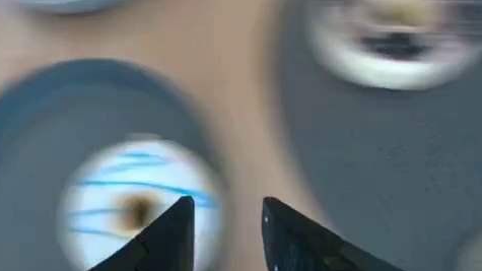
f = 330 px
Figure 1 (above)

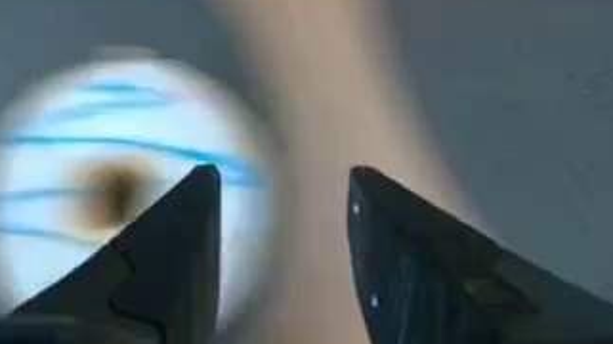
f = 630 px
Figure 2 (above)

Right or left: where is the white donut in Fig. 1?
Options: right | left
left
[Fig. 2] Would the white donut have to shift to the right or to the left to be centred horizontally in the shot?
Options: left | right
right
